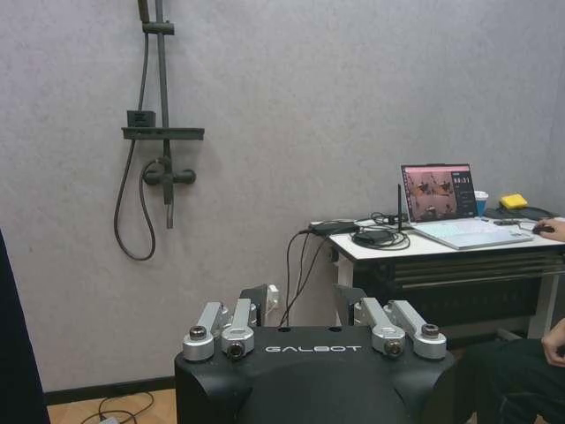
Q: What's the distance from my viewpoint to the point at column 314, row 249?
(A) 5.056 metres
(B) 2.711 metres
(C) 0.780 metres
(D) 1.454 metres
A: (D)
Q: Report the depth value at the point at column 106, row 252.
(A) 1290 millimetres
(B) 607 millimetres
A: (A)
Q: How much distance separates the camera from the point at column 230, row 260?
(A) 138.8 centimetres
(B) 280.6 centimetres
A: (A)
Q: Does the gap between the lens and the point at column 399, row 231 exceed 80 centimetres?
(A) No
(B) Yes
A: (B)
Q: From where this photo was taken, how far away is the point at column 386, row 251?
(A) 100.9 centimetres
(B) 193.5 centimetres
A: (A)
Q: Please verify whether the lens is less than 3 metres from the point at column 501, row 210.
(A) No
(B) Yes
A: (B)
